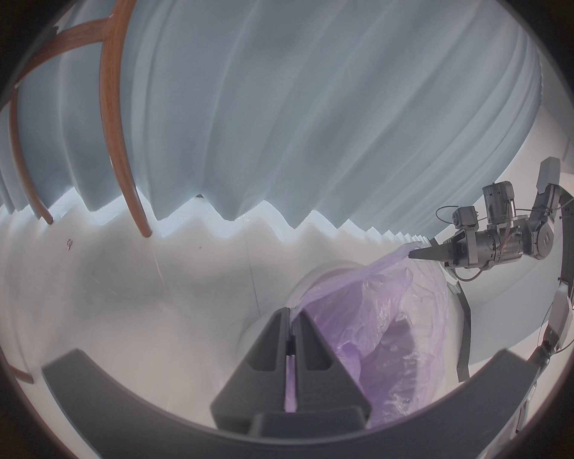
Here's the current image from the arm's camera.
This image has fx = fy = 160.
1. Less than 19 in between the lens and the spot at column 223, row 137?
Yes.
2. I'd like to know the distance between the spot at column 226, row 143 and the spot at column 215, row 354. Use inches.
Approx. 15.9 in.
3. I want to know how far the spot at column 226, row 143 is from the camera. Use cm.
Approx. 26.7 cm.
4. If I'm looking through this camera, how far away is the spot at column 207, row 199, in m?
Approx. 0.375 m.
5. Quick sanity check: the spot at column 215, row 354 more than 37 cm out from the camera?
No.
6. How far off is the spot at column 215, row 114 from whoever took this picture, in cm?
Approx. 23.9 cm.
